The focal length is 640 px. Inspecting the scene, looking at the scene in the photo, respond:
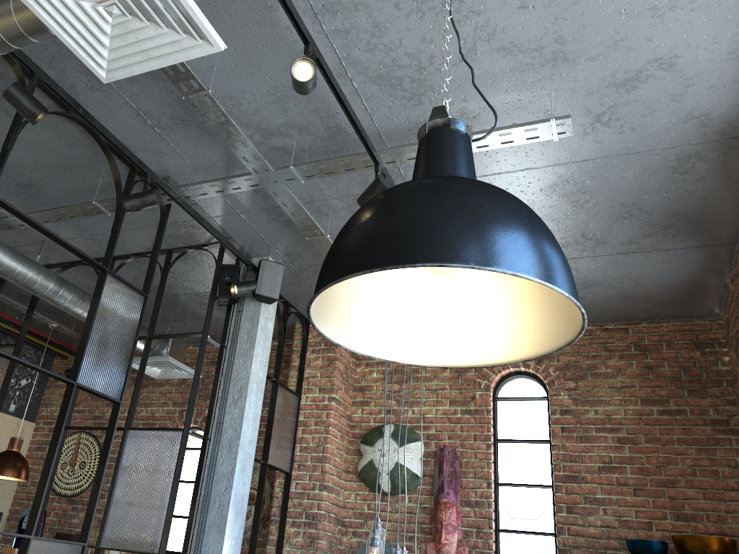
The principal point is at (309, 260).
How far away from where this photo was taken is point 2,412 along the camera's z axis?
247 inches

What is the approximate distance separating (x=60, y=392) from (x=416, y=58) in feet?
18.2

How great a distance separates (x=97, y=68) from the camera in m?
2.19

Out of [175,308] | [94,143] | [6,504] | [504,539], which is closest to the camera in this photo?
[94,143]

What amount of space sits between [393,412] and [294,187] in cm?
233

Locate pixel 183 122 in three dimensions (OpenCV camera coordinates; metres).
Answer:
(-0.62, -0.68, 3.13)

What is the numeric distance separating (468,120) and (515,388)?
8.85ft

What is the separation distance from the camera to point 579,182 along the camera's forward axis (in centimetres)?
321

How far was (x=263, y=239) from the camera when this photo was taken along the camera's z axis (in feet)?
13.6

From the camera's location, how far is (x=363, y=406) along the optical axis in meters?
5.18

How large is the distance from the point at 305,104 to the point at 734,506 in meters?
3.56

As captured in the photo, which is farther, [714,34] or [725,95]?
[725,95]

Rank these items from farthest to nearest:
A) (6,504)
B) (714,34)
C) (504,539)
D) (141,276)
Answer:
(6,504), (141,276), (504,539), (714,34)

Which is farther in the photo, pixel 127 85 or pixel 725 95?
pixel 127 85

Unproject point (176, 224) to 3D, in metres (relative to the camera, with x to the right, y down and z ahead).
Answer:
(-0.85, -0.23, 4.08)

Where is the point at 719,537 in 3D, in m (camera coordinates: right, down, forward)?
(2.29, 1.54, 3.54)

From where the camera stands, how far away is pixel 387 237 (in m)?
1.10

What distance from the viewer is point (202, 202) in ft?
12.4

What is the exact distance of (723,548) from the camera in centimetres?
352

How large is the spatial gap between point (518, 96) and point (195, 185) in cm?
167

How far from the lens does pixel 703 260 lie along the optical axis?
12.3 ft

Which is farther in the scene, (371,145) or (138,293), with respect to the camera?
(138,293)

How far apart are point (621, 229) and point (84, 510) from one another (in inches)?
201
